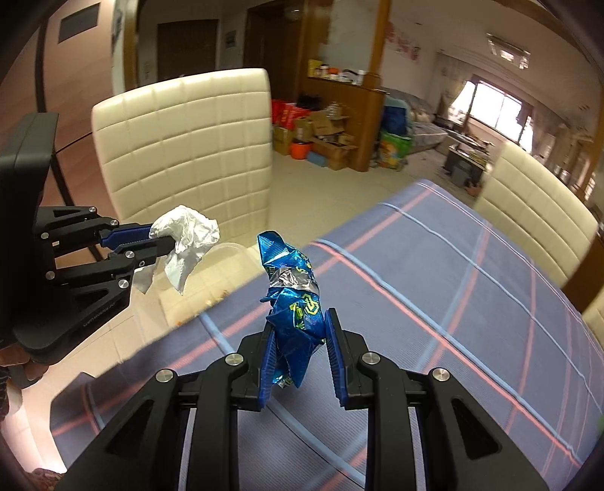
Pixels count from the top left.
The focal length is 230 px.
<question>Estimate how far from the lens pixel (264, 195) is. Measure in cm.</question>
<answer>59.6</answer>
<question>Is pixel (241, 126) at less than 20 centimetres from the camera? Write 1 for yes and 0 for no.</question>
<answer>0</answer>
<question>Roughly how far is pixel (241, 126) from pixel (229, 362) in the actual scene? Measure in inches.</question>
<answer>19.6</answer>
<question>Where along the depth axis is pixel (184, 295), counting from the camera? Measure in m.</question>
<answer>0.551</answer>
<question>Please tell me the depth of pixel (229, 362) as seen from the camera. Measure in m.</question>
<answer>0.073</answer>
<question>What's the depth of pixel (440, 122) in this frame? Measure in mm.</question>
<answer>3964</answer>
